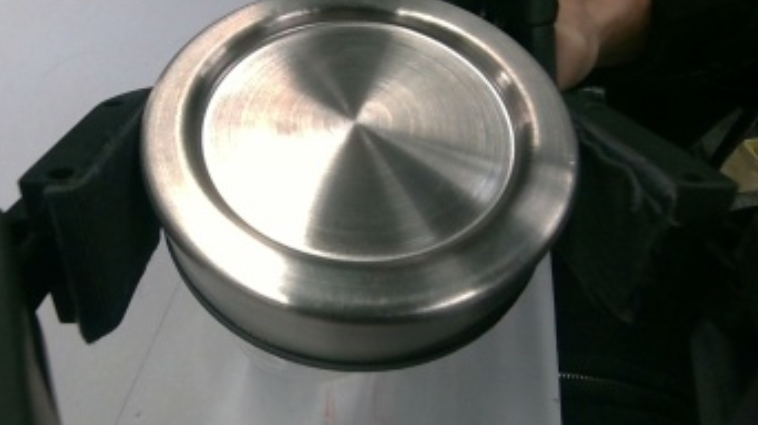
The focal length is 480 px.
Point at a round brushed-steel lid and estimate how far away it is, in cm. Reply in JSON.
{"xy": [357, 136], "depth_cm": 8.7}
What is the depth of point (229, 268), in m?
0.072
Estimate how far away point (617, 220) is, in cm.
8.2
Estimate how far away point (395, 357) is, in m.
0.077
